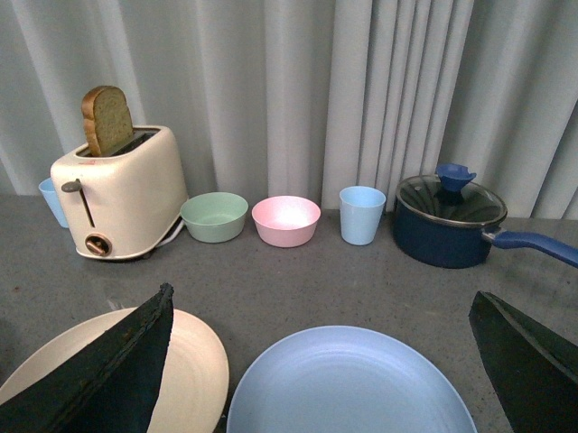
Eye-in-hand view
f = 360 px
(1) Does the gap between the lens and point (x=513, y=38) exceed 80 cm? Return a boolean.
Solution: false
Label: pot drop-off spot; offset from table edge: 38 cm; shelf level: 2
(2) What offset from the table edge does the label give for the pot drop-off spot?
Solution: 38 cm
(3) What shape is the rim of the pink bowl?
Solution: Round
(4) How far from the light blue plate at (x=348, y=383) is the cream plate at (x=194, y=362)? Measure in cm. Round it.
Solution: approx. 17 cm
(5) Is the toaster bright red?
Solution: No, the toaster is cream colored.
(6) How far does the cream plate at (x=194, y=362) lie from the point of view of this shot? Measure in cm. Round it.
Solution: approx. 40 cm
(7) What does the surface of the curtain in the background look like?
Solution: It is light grey with vertical folds.
